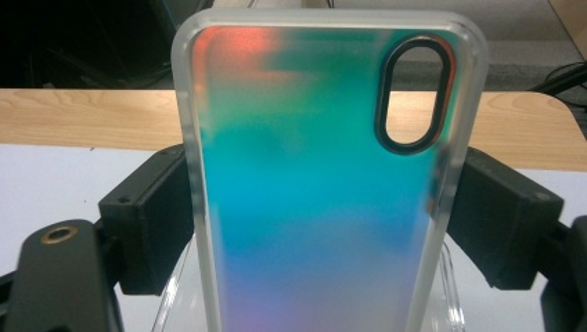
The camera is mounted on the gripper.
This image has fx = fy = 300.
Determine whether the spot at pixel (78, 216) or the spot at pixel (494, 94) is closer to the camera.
the spot at pixel (78, 216)
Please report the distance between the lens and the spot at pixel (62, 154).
266 millimetres
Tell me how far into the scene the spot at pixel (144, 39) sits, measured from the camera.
1297 millimetres
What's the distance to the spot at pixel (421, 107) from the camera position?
277 millimetres
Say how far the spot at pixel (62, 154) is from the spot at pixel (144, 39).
1243 millimetres
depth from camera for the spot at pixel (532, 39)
1429 millimetres
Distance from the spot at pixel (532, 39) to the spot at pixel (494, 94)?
1591 millimetres
